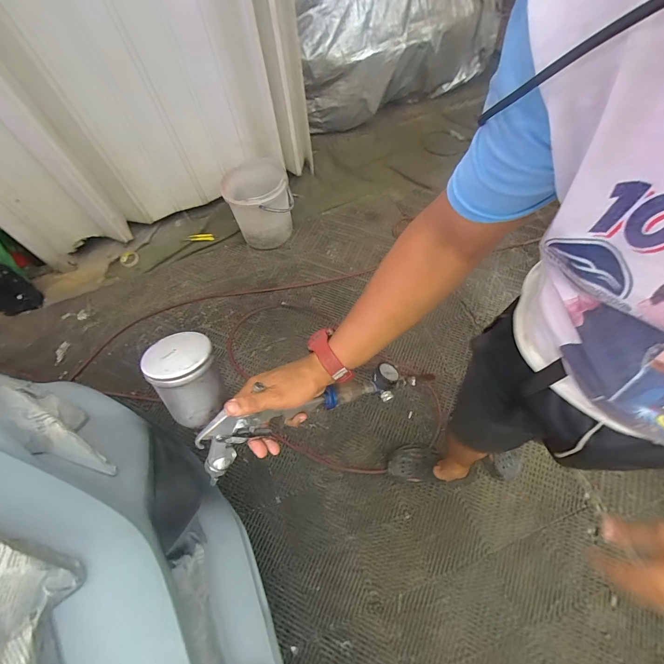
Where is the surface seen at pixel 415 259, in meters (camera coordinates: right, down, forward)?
(0.097, -0.085, 0.396)

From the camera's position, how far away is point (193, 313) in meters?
1.57

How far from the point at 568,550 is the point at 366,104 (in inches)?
87.63

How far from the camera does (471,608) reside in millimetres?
1073

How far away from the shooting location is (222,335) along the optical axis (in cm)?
152.9

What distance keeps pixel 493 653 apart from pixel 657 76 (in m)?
1.41

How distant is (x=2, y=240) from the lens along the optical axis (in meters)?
1.55

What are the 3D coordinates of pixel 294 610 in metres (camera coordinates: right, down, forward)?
(-0.119, 0.885, 1.084)

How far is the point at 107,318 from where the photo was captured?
1.57m

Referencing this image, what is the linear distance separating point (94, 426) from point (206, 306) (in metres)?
0.93

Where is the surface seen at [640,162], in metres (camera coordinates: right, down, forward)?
(0.180, -0.099, 0.199)

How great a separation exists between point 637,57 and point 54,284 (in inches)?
84.87

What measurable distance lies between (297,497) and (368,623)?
1.396 ft

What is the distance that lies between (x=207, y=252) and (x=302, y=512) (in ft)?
4.29

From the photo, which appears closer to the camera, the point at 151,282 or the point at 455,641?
the point at 455,641

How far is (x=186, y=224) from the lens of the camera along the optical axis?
1.83 metres

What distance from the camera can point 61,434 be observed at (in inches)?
22.23

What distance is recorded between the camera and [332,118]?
2049 millimetres

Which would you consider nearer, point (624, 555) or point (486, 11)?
point (624, 555)

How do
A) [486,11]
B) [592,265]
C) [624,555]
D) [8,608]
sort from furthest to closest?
[486,11], [624,555], [8,608], [592,265]

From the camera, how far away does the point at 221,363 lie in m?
1.47

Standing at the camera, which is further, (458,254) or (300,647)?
(300,647)

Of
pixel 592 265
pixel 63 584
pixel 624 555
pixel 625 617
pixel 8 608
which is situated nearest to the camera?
pixel 592 265
